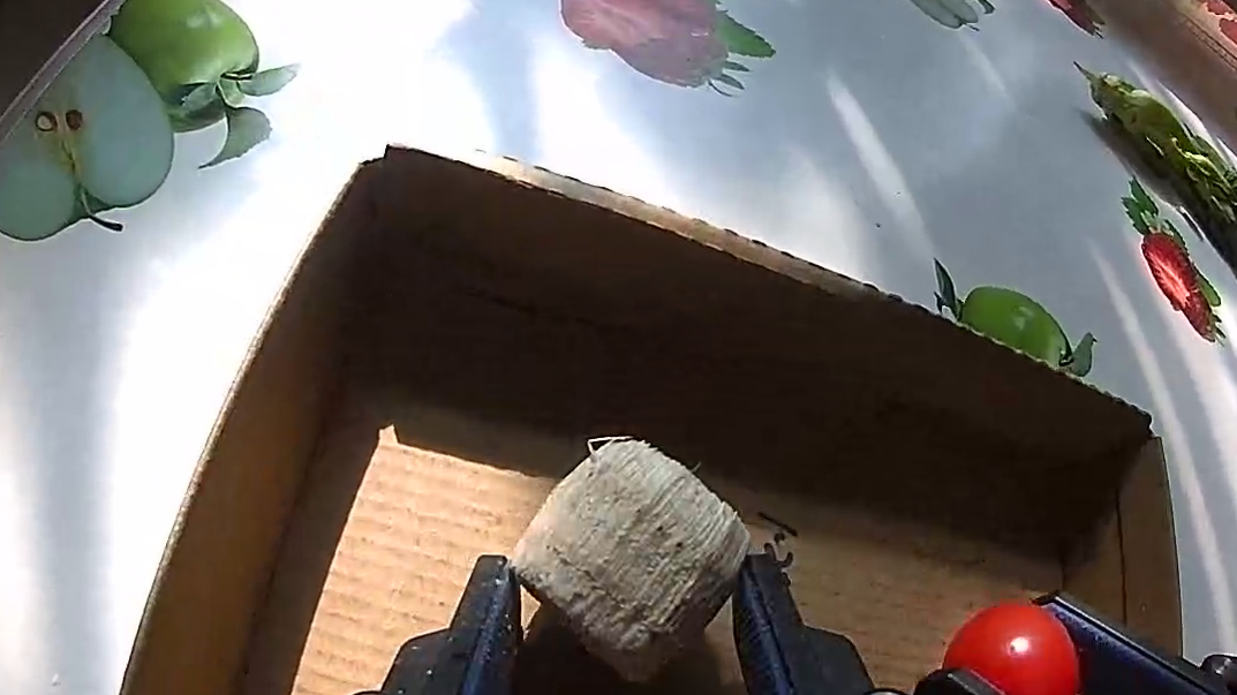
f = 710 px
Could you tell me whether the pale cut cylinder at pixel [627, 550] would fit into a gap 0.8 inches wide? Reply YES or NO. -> NO
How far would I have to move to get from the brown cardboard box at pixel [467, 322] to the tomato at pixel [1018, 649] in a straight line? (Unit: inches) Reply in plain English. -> The direct distance between the brown cardboard box at pixel [467, 322] and the tomato at pixel [1018, 649] works out to 5.2 inches.
